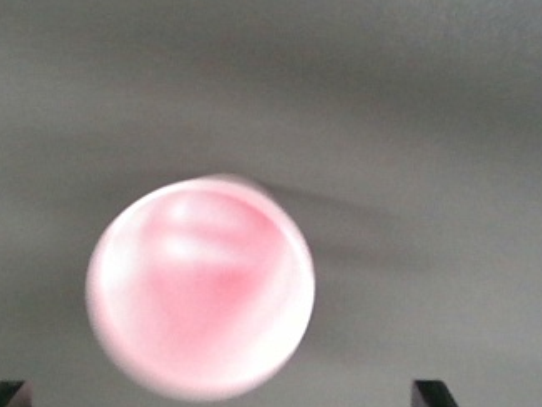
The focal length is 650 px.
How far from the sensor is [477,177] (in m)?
0.30

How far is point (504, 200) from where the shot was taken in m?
0.31

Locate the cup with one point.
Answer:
(200, 289)

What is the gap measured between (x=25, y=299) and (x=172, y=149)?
10.4cm

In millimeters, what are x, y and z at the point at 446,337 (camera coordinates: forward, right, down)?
(318, 85, 65)

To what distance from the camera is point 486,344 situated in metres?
0.32

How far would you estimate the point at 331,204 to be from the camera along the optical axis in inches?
12.06

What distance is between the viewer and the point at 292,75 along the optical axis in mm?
296

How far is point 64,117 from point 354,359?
181 millimetres

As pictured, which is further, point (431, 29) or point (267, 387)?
point (267, 387)

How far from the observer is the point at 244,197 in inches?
11.15

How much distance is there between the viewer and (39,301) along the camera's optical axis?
1.030 ft

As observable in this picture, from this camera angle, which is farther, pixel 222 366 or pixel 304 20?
pixel 304 20

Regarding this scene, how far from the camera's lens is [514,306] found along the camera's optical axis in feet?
1.04

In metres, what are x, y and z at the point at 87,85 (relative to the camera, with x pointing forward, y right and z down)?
(0.296, -0.086, -0.055)

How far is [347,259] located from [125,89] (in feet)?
0.43

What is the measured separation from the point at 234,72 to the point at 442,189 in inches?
4.40

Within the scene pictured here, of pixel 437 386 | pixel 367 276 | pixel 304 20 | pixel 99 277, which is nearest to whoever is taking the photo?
pixel 437 386
